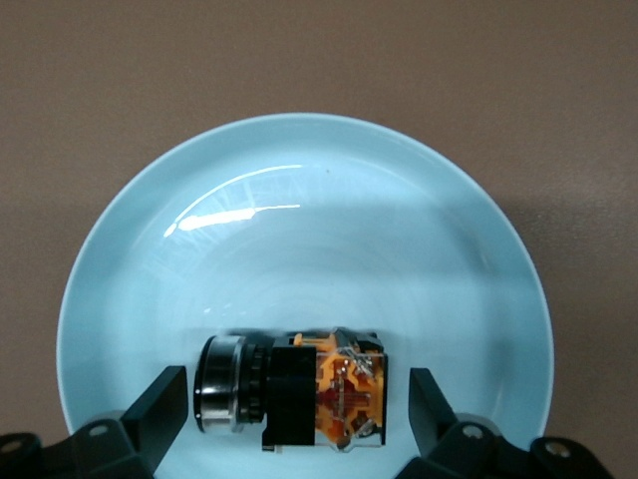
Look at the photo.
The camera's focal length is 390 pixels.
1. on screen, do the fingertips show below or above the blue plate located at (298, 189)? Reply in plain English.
In the picture, the fingertips are below the blue plate located at (298, 189).
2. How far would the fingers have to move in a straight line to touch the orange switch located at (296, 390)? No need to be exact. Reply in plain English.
The gap between the jaw tips and the orange switch located at (296, 390) is about 3 cm.
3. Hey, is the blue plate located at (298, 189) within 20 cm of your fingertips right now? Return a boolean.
true
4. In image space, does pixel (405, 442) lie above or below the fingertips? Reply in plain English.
Pixel (405, 442) appears below the fingertips in the photo.
